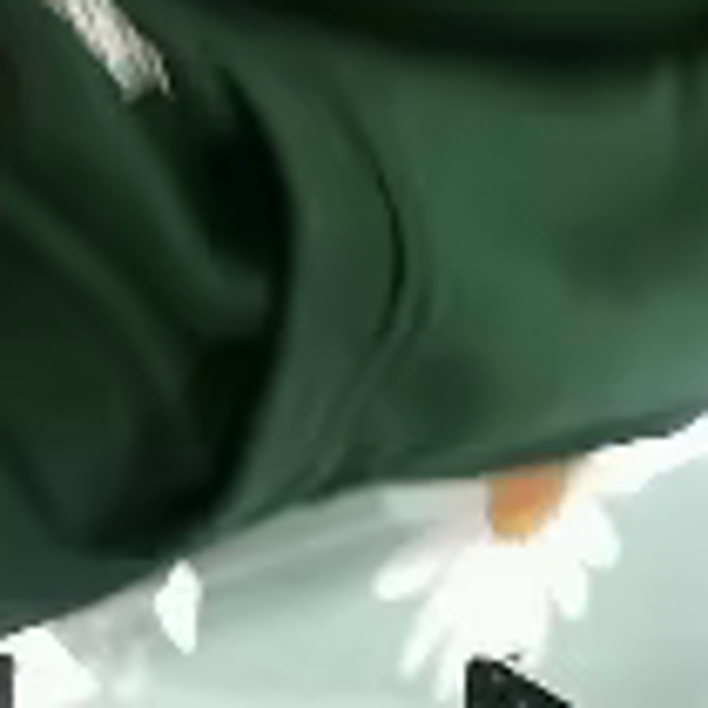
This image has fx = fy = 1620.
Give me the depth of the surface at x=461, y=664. 15.5 inches.
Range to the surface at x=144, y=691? 12.0 inches.
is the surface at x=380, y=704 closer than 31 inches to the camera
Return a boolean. True
